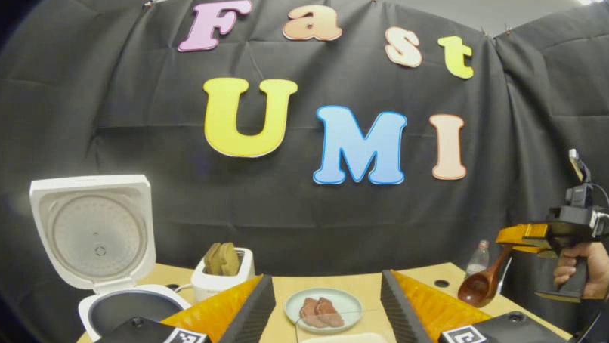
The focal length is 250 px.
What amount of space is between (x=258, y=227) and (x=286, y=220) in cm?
11.0

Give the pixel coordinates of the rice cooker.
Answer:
[103, 260]

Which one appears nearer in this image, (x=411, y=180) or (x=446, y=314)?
(x=446, y=314)

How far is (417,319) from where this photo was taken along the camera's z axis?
79 mm

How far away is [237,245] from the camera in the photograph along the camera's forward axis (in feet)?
2.838

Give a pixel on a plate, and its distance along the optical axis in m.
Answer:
[348,305], 0.617 m

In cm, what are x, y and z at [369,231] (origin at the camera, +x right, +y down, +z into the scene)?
(25.0, 26.8, 88.9)

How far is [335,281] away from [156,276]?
683 mm

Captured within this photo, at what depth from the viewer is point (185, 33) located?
83.5 centimetres

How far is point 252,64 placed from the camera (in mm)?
862

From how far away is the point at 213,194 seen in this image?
0.849m

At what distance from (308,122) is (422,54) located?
0.643 m

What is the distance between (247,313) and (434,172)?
974 millimetres

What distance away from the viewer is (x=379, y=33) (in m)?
0.857

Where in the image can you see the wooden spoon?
(481, 284)

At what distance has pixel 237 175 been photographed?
2.816 feet

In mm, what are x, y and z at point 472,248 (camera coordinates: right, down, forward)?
(777, 411, 870)

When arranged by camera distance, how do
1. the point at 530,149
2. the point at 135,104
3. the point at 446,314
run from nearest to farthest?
1. the point at 446,314
2. the point at 530,149
3. the point at 135,104

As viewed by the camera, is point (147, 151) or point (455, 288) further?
point (147, 151)

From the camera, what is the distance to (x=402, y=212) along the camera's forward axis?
88.8cm
